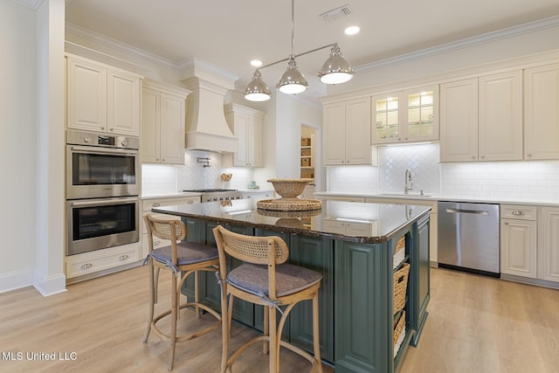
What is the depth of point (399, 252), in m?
1.78
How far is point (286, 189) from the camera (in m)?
2.31
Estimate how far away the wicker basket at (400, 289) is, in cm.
178.8
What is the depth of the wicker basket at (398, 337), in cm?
180.3
